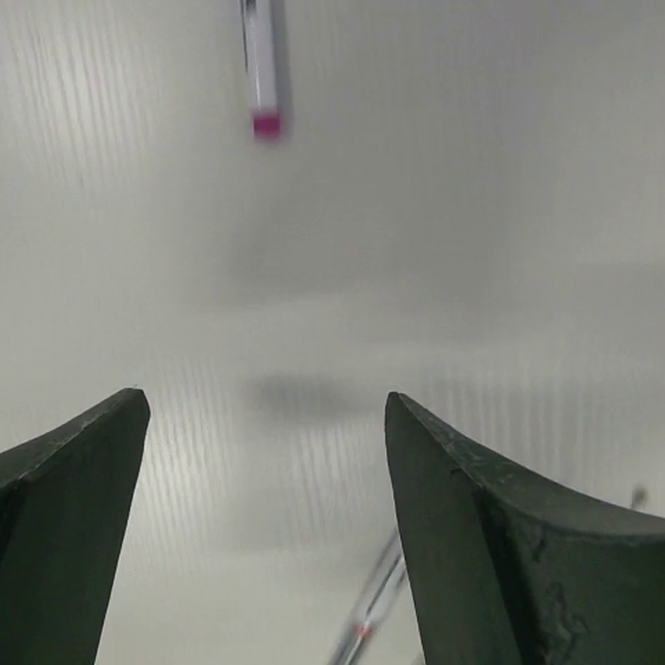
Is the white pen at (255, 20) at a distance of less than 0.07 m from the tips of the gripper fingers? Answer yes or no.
no
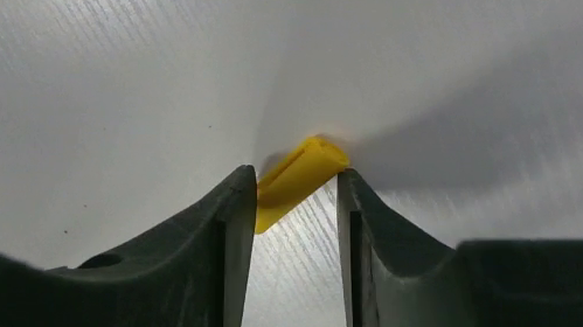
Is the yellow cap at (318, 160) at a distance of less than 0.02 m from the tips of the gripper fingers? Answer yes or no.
yes
